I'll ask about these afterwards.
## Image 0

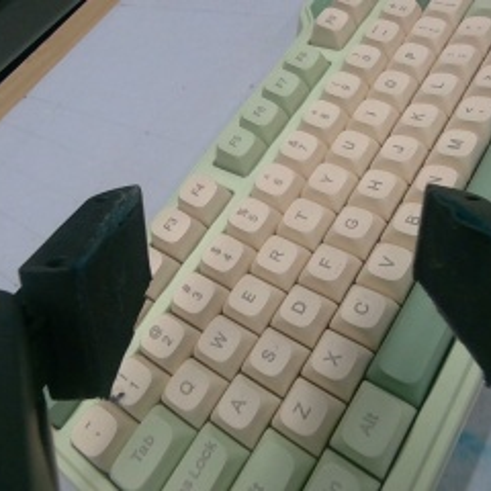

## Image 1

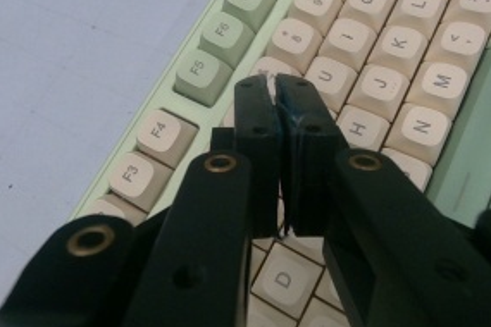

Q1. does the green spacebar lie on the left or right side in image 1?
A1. Right

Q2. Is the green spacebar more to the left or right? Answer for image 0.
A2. Right

